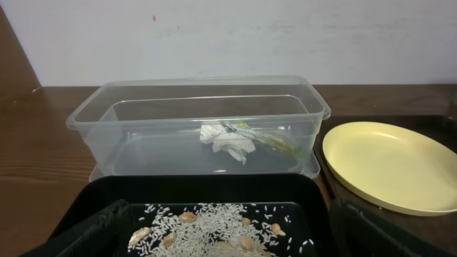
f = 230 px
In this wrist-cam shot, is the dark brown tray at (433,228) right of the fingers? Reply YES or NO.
YES
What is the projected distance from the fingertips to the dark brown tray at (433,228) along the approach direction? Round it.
~11 centimeters
